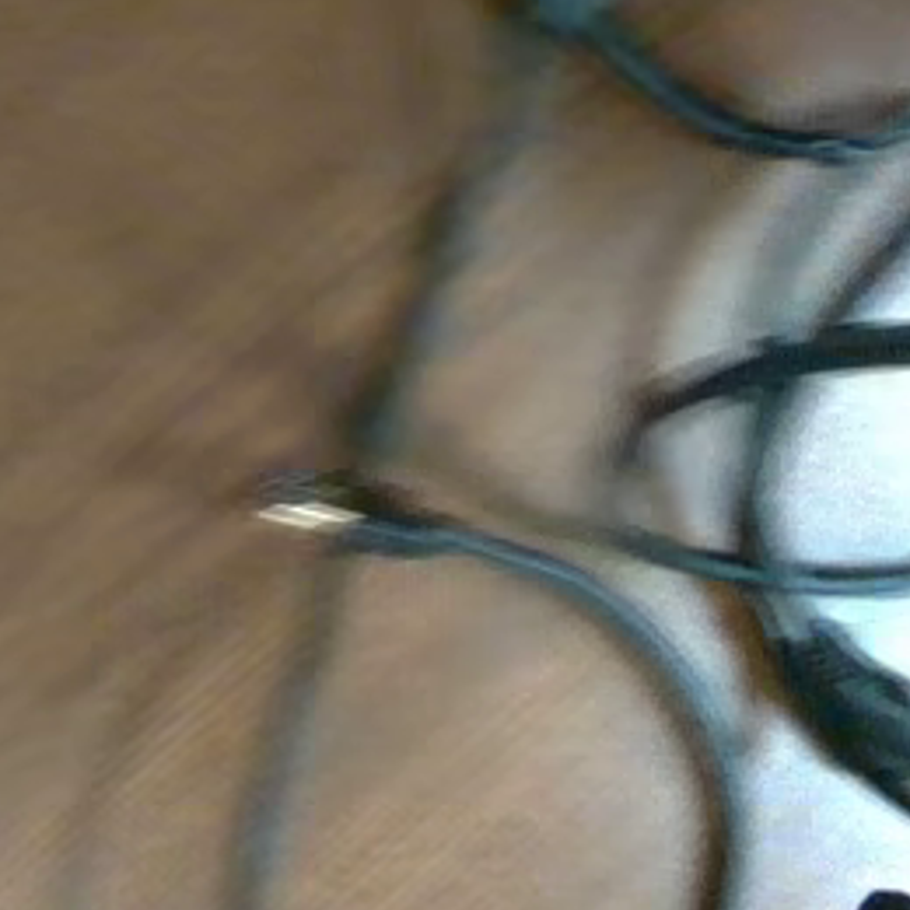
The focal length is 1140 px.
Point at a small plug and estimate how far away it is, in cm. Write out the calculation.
Location: (862, 708)
Opposite edges: (825, 748), (899, 673)
Apparent size = sqrt((899 - 825)^2 + (748 - 673)^2) = 105 px
Actual size: about 2.4 cm
Distance = focal length * actual size / apparent size = 1140 * 2.4 / 105 = 26.1 cm
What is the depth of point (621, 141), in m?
0.232
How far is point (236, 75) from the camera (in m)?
0.214
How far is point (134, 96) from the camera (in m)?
0.211
